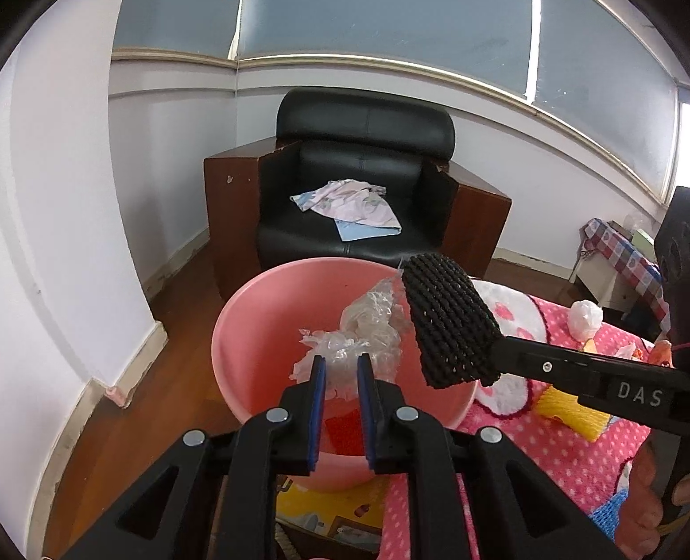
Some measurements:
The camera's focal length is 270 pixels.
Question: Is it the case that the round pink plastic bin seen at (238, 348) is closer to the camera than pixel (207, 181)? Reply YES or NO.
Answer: YES

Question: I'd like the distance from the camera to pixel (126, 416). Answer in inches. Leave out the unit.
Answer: 20.3

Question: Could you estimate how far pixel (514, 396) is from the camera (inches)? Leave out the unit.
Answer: 8.3

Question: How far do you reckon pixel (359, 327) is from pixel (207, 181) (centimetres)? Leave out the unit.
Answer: 77.1

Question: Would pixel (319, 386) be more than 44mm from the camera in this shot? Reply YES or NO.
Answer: YES

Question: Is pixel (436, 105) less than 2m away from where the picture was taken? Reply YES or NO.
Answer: YES

